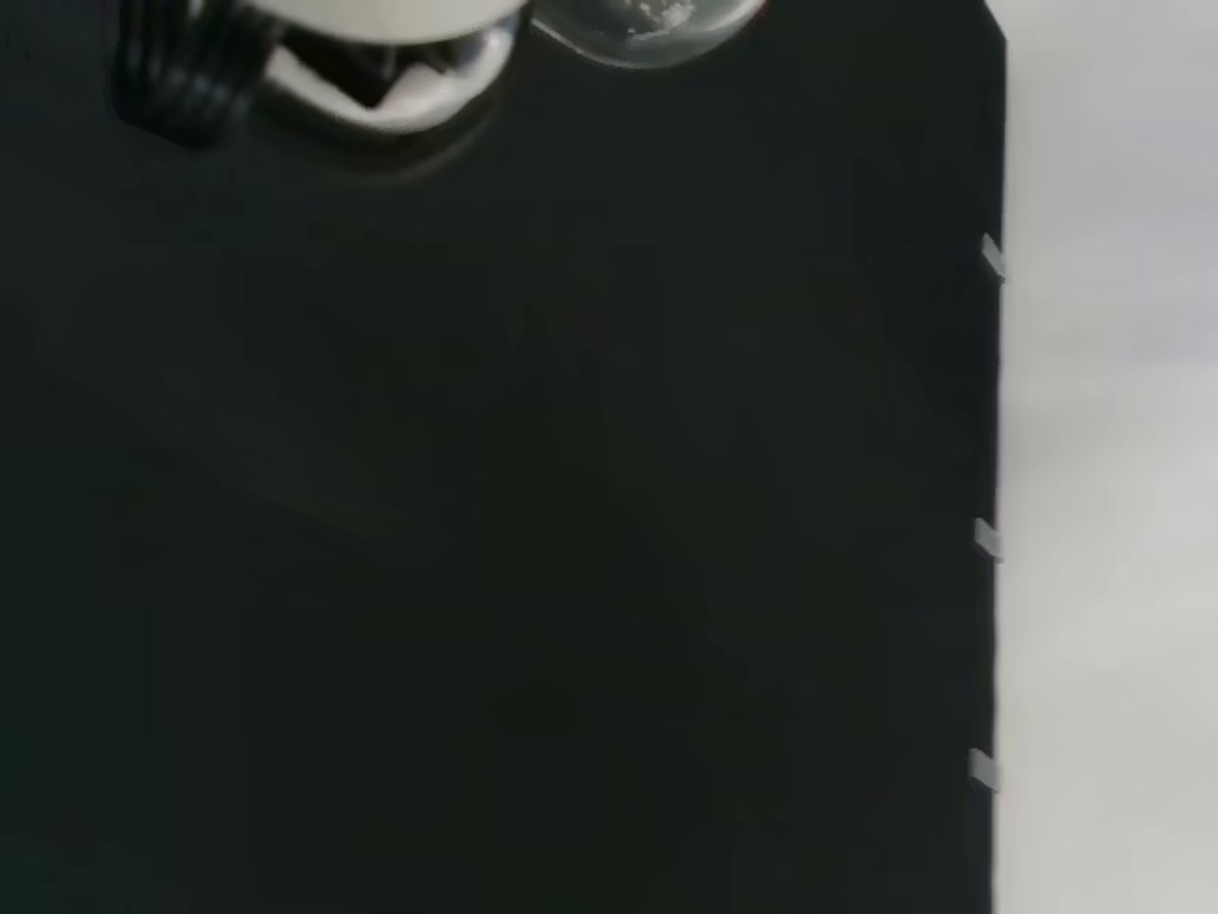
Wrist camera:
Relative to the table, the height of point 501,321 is 0 mm.
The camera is 316 mm above the table.
